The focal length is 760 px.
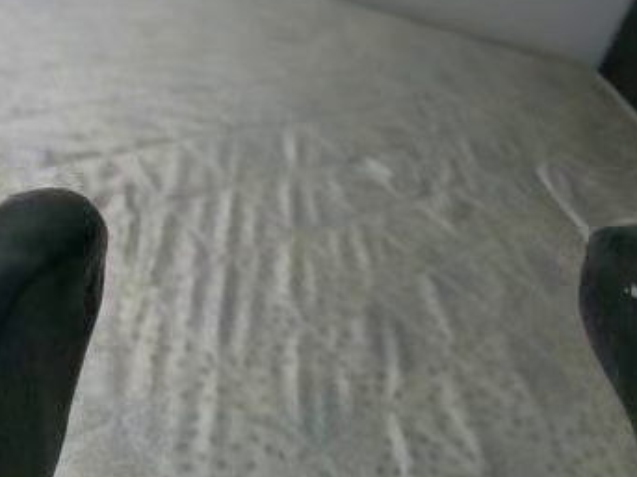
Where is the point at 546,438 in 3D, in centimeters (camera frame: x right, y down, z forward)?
(19.1, 16.7, 64.5)

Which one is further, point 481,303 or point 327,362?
point 481,303

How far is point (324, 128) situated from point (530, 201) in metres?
0.287

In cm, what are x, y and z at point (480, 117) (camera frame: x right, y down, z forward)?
(25.2, -19.0, 117.6)

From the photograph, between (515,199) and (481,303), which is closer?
(481,303)

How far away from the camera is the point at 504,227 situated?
0.917 m

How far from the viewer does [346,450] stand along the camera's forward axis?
0.564m

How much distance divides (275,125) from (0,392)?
888 mm

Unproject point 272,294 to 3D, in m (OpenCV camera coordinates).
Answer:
(-0.042, 0.049, 0.678)

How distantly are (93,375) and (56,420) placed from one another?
18.83 inches

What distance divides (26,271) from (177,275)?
0.588m

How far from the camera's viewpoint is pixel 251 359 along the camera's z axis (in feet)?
1.983

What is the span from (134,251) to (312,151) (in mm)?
317

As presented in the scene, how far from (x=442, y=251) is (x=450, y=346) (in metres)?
0.156

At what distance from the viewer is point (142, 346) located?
579 millimetres

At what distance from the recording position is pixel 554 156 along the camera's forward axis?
3.757 feet

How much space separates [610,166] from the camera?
3.888 feet

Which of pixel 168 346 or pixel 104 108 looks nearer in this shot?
pixel 168 346

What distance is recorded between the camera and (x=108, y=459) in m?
0.493

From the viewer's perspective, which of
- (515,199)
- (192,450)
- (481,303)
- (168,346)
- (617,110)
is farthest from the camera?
(617,110)

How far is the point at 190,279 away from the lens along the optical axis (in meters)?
0.659

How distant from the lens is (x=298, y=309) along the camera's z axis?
0.673 m

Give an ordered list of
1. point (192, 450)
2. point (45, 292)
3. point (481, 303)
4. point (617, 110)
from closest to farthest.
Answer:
point (45, 292) → point (192, 450) → point (481, 303) → point (617, 110)
